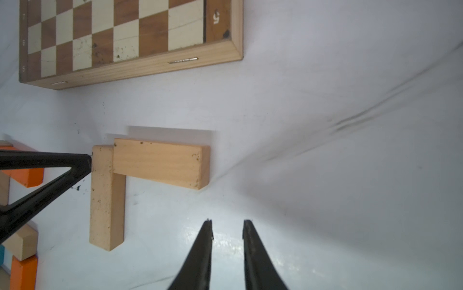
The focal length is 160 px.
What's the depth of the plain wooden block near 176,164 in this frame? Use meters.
0.120 m
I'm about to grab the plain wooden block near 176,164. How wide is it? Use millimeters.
28 mm
